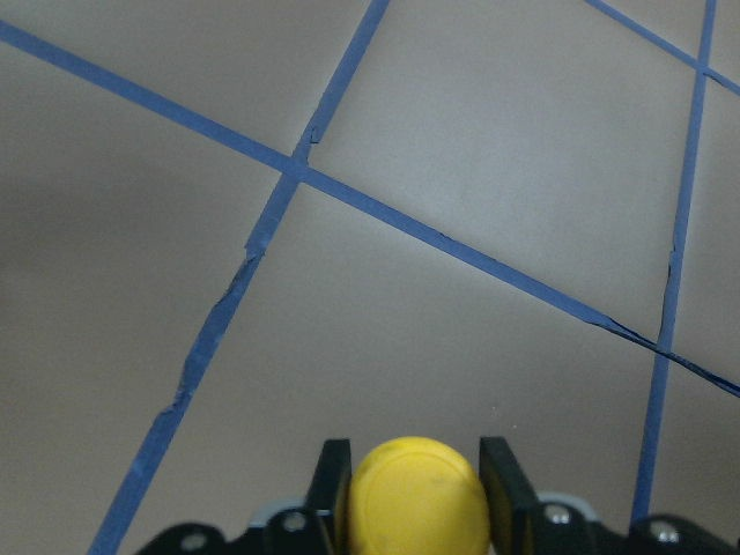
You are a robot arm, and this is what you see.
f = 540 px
Prompt: Which one is less deep in the scene, the spot at pixel [343, 409] or the spot at pixel [556, 523]?
Response: the spot at pixel [556, 523]

Prompt: Need depth of the spot at pixel [697, 195] from the camera. A rough figure will do.
Response: 0.37 m

Prompt: How far does the spot at pixel [310, 342] lie from the point of view of this shot? A rough figure will do.
Response: 0.26 m

Prompt: Please tell me the depth of the spot at pixel [199, 146] as seen from the camera. A rough figure will do.
Response: 0.27 m

Prompt: Distance of the spot at pixel [441, 323] from the lens? A rough figure will do.
Response: 0.28 m

